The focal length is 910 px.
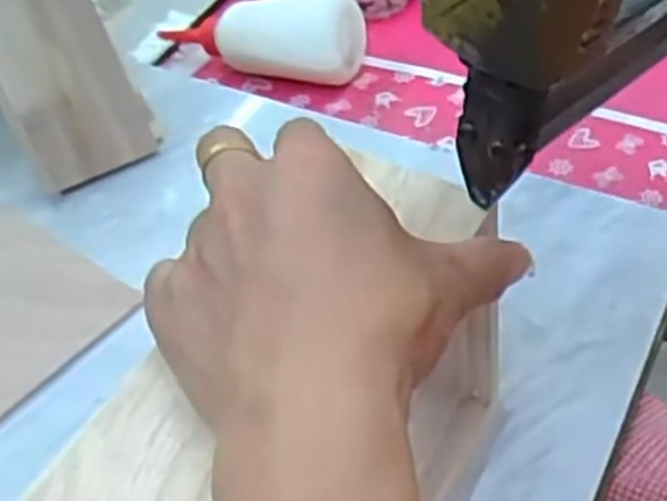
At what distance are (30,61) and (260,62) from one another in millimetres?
157

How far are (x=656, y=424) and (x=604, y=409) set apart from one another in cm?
11.2

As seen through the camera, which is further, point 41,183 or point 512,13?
point 41,183

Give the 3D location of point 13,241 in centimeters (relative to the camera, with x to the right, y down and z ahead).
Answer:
(-18.6, -0.7, 56.6)

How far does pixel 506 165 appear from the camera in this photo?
1.014ft

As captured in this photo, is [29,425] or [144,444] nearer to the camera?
[144,444]

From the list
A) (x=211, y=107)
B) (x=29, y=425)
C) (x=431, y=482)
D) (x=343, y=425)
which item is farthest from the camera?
(x=211, y=107)

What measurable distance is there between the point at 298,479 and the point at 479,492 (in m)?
0.225

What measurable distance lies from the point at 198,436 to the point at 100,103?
13.84 inches

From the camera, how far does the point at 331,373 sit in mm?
230

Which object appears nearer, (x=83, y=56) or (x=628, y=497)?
(x=628, y=497)

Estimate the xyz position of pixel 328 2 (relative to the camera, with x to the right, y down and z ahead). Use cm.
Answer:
(-0.3, -17.6, 63.8)

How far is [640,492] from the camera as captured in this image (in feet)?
1.613

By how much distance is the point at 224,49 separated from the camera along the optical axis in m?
0.674

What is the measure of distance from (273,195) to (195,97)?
37.0 cm

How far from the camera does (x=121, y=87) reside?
0.597 meters

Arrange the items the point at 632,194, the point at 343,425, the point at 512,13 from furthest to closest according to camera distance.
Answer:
the point at 632,194, the point at 512,13, the point at 343,425

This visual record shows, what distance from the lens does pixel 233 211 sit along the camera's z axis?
291 millimetres

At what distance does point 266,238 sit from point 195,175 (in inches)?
12.63

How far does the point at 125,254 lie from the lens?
0.549 m

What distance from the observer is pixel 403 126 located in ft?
2.026

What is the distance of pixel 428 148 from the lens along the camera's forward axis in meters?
0.583

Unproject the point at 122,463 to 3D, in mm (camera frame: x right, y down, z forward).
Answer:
(-61, 63, 287)
